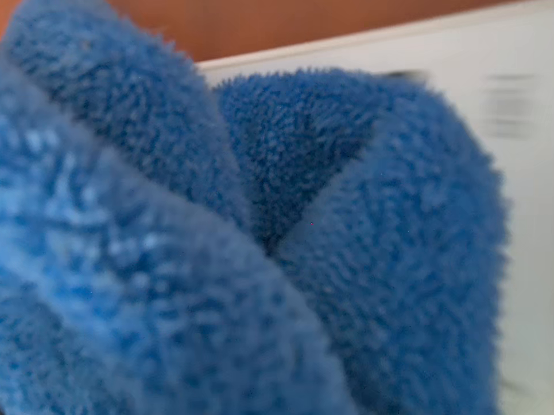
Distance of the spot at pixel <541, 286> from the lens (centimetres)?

9.8 centimetres.

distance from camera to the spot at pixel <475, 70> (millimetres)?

Around 85 millimetres.

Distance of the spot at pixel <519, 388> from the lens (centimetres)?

10.5 centimetres from the camera.

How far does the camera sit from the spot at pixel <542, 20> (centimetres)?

It's 8.3 centimetres away.

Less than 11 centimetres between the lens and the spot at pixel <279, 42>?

yes

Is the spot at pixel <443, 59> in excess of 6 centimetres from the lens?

yes

